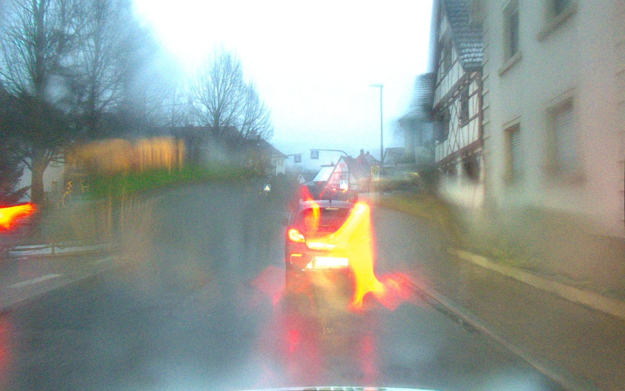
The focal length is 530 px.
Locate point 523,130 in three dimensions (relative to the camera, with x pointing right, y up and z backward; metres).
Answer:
(4.63, 1.32, -11.79)

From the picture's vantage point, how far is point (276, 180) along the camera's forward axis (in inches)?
2455

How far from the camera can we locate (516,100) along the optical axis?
11630 millimetres

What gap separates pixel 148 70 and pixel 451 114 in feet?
39.3

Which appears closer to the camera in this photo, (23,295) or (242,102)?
(23,295)

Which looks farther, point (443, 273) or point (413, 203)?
point (413, 203)

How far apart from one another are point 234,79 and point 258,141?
461 centimetres

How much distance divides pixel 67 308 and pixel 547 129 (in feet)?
27.9

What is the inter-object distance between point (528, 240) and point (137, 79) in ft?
55.2

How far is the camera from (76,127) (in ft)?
62.4

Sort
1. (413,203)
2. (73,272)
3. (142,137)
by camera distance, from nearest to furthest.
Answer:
1. (73,272)
2. (142,137)
3. (413,203)

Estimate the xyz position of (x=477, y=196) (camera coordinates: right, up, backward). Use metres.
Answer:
(4.86, -0.12, -16.02)

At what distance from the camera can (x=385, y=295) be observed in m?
8.42

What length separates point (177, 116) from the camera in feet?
79.4

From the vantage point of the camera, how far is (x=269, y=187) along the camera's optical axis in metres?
62.2

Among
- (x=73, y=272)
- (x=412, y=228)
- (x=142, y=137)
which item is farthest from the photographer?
(x=142, y=137)

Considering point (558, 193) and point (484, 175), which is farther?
point (484, 175)

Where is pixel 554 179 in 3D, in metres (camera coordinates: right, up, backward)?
(4.21, 0.22, -9.35)

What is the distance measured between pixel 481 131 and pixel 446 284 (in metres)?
7.47

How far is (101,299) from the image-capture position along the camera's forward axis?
7743mm

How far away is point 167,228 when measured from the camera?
19.6 meters

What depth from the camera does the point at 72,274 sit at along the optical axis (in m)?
9.82

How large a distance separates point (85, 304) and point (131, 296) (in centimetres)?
73
